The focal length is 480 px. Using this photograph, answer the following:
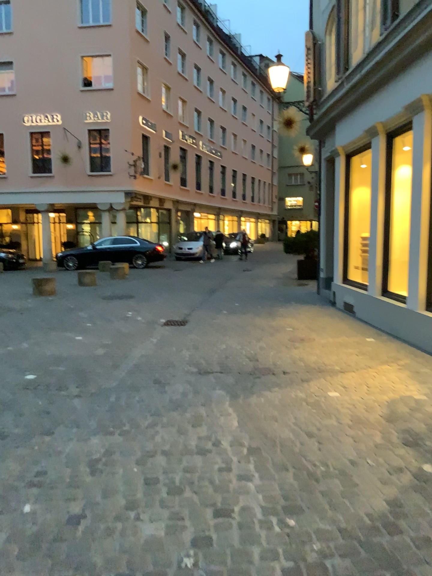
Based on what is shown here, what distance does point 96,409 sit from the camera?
142 inches

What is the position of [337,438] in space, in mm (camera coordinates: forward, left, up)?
(2957, -759, -973)

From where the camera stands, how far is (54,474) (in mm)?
2605

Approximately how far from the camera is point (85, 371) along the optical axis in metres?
4.64

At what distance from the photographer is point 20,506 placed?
2291mm

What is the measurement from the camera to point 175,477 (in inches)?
100.0

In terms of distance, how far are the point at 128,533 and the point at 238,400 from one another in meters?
1.73

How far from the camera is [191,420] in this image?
3.32 metres

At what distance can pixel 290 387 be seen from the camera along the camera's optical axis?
3996 millimetres

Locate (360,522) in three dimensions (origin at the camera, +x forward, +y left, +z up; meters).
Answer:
(2.10, -0.64, -1.06)

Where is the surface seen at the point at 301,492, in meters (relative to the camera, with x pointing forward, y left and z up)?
(2.35, -0.43, -1.04)

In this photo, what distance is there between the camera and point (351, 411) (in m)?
3.40

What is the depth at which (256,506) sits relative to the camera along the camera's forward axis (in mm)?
2246

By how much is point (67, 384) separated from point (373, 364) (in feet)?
9.40

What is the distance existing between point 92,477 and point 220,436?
0.84 m

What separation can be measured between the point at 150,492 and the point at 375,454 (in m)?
1.29
